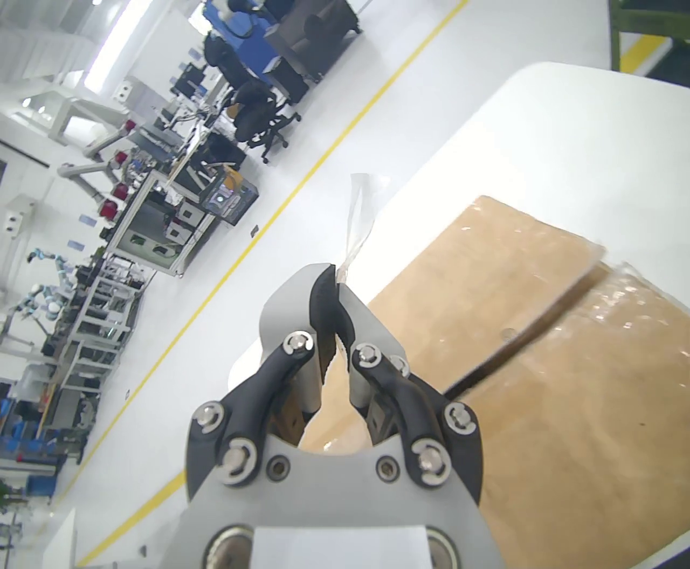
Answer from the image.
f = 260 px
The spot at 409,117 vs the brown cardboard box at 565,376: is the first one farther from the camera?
Yes
